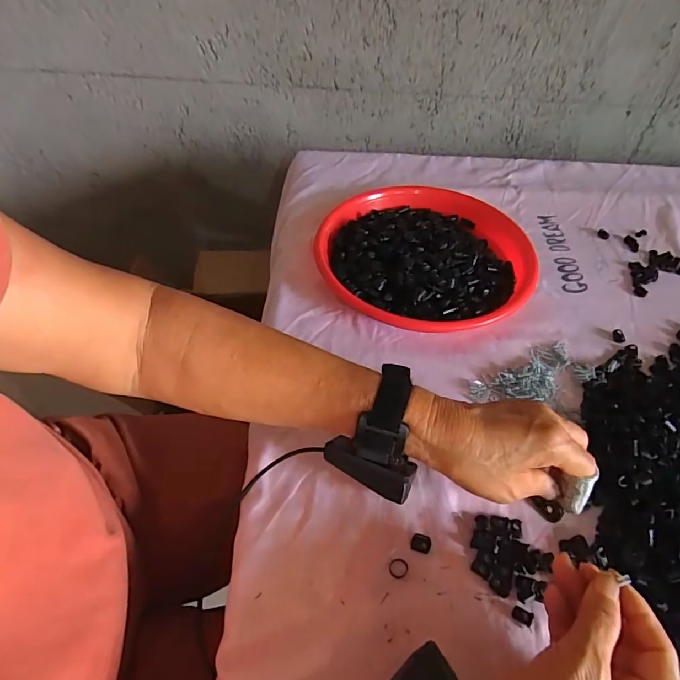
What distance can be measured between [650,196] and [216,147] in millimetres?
768

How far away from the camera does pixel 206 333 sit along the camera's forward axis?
1.022 feet

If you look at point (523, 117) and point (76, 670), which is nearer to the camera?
point (76, 670)

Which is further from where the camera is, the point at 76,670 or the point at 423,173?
the point at 423,173

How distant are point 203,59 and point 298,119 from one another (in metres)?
0.179

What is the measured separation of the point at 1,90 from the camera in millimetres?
839

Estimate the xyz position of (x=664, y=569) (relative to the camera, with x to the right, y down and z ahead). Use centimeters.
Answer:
(23.5, 16.6, 29.1)

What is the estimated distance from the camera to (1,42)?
2.565 ft

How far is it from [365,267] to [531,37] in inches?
23.21

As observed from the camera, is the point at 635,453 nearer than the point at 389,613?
No

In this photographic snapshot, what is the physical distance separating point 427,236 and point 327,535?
0.351m

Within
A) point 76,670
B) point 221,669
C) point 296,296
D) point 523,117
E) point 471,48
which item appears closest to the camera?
point 76,670

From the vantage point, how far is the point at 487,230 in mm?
567

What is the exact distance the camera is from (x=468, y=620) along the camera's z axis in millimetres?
293

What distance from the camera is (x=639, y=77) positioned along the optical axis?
2.579 ft

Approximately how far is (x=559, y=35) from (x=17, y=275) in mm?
885

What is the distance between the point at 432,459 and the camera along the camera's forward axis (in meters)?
0.289

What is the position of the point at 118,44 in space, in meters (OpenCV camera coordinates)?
(-0.353, -0.478, 0.780)

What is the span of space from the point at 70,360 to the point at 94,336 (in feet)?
0.067

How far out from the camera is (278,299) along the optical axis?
498 mm

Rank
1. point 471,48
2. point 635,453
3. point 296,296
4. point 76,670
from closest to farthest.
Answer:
point 76,670 → point 635,453 → point 296,296 → point 471,48

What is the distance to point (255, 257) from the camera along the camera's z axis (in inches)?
38.30

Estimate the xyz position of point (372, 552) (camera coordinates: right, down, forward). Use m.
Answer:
(0.026, 0.161, 0.322)
